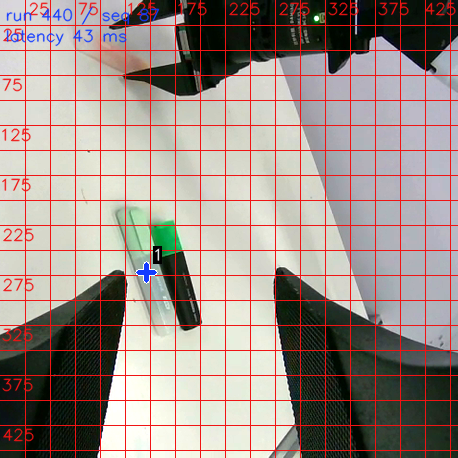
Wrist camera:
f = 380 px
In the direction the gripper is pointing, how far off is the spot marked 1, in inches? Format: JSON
{"estimate_in": 4.0}
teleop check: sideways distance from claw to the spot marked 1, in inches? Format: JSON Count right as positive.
{"right_in": -1.8}
